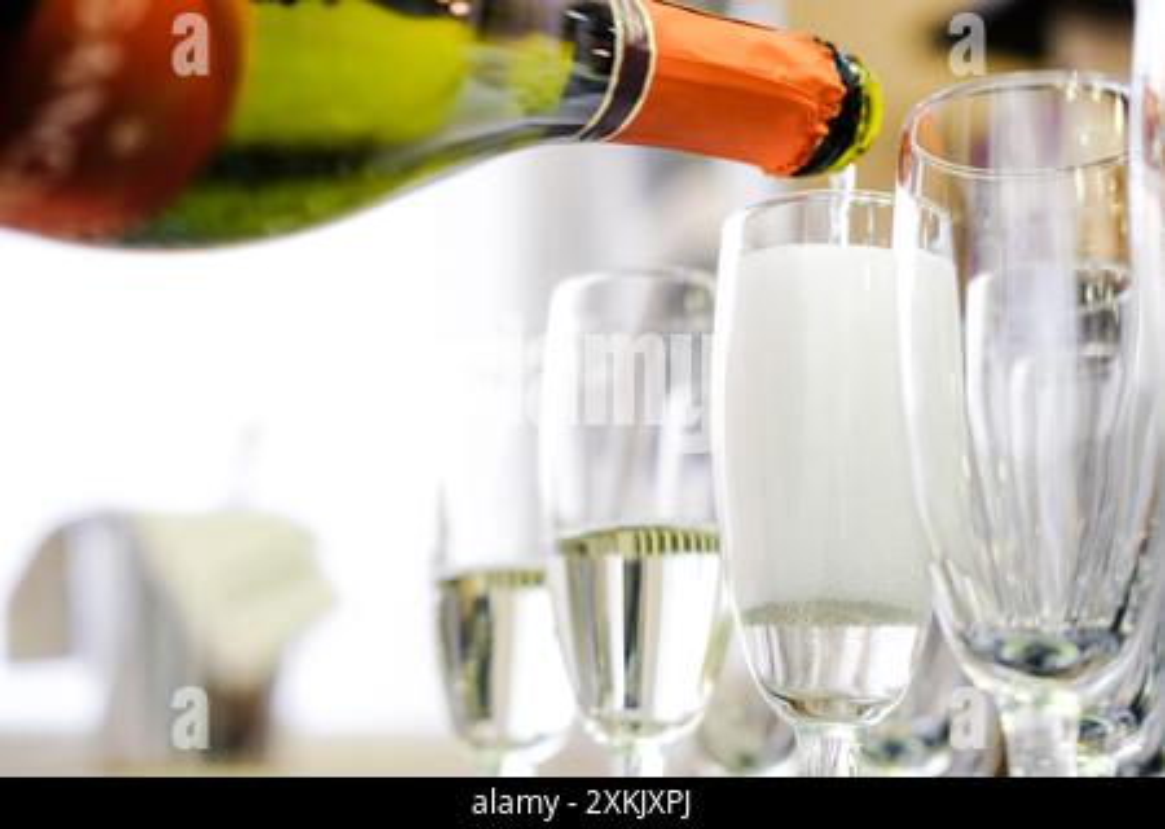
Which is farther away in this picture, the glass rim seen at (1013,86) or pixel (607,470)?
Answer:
pixel (607,470)
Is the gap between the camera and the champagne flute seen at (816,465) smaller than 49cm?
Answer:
nope
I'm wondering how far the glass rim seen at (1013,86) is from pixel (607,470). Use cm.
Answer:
19.4cm
